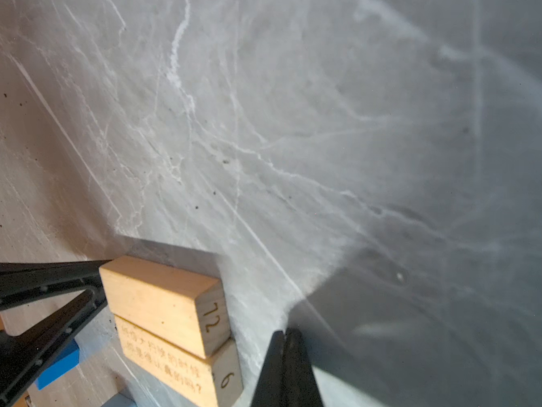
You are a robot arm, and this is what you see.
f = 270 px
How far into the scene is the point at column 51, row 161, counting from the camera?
Roughly 189 millimeters from the viewpoint.
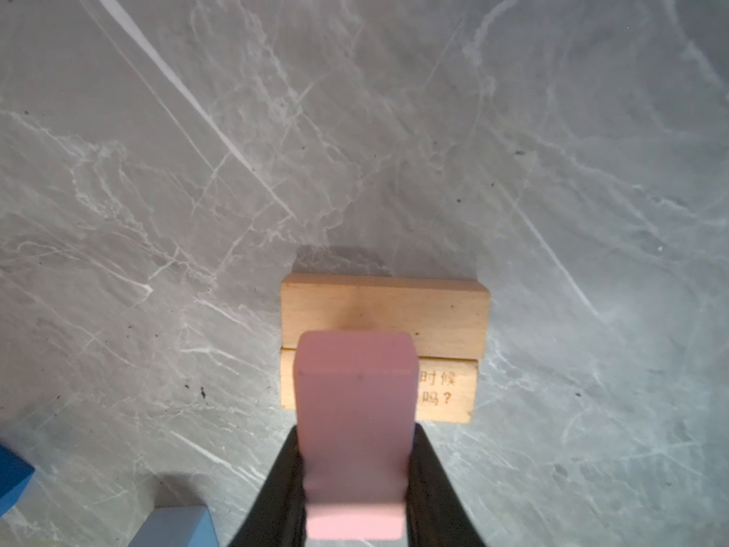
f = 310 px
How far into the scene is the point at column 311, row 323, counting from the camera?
Roughly 114 millimeters from the viewpoint.
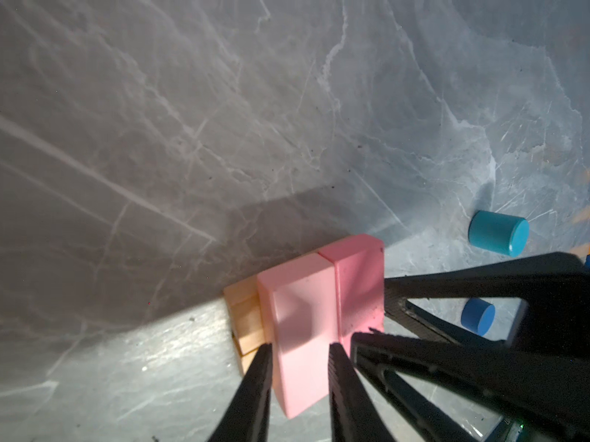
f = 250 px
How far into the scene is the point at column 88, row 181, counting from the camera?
Roughly 82 millimeters from the viewpoint.
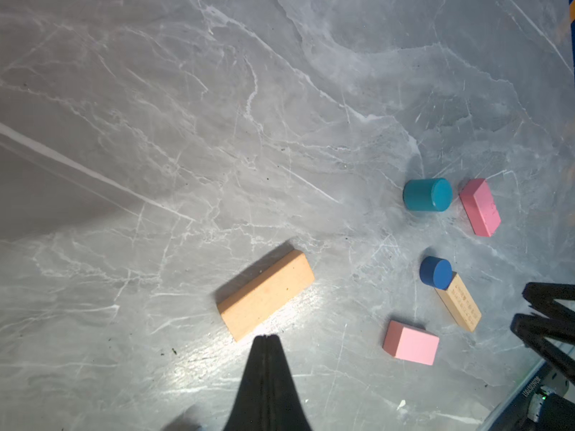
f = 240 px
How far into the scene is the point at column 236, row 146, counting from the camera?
Roughly 177 millimeters from the viewpoint.
